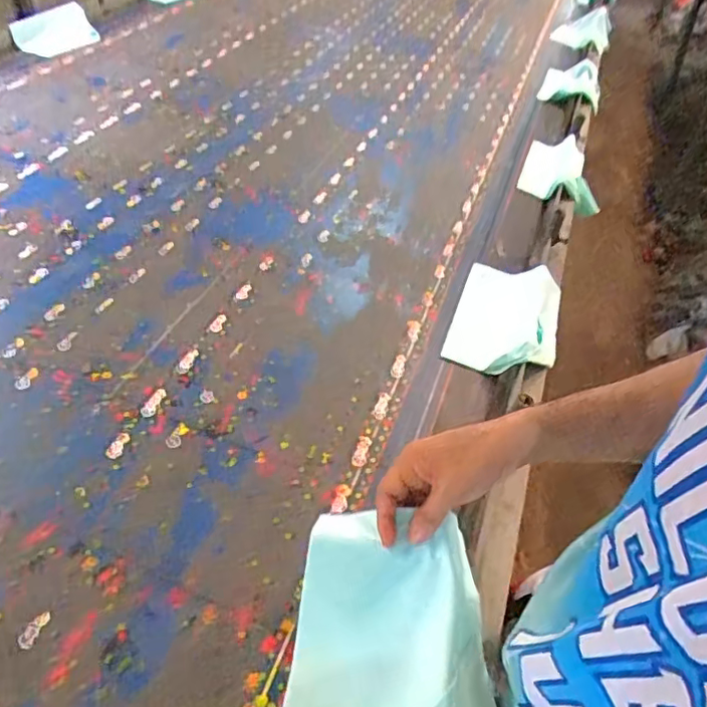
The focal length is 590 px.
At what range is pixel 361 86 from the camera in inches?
59.98

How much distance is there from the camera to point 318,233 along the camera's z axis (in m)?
1.017

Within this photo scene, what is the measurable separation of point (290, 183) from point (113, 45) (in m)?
0.865

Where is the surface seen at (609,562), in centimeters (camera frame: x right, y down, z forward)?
(15.7, 12.9, 36.4)

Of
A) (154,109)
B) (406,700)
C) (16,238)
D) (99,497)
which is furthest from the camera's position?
(154,109)

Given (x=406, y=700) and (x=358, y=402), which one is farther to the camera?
(x=358, y=402)

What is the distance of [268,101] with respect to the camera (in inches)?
53.47

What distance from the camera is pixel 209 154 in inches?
46.57

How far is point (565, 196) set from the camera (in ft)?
3.931

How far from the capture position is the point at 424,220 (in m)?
1.093

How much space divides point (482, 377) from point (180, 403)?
40.2 centimetres

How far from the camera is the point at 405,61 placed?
66.61 inches

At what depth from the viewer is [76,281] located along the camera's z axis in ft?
2.828

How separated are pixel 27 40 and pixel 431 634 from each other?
2.007 meters

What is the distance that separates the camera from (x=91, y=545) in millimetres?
584

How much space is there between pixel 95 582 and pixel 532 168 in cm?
116.7

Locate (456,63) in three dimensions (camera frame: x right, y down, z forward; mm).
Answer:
(301, -847, 1733)

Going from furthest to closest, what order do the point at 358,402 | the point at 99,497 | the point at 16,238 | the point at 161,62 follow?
1. the point at 161,62
2. the point at 16,238
3. the point at 358,402
4. the point at 99,497

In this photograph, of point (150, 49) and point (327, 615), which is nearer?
point (327, 615)

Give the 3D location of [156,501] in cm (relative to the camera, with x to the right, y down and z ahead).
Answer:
(-20.7, 15.6, 62.3)

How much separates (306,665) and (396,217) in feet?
2.573

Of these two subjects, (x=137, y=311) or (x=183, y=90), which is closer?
(x=137, y=311)

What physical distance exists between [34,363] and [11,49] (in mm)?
1202
